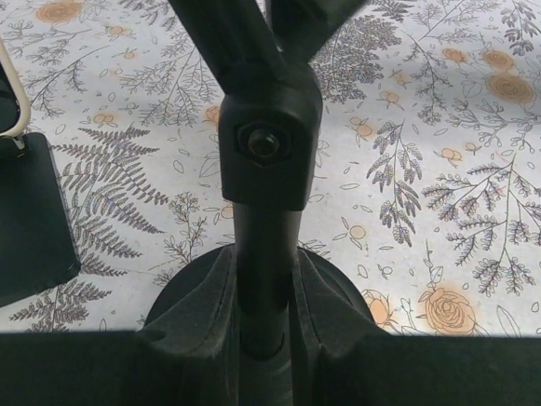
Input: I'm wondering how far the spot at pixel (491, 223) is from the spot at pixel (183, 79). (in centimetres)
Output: Around 24.3 centimetres.
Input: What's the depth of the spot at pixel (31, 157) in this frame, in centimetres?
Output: Around 25.1 centimetres.
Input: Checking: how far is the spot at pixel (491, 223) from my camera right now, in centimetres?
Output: Around 24.4 centimetres.
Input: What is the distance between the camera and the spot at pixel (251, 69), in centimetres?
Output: Around 7.2 centimetres.
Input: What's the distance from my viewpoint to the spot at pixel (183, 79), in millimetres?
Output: Around 316 millimetres.
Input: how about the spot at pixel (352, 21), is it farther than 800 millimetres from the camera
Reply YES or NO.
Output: NO.
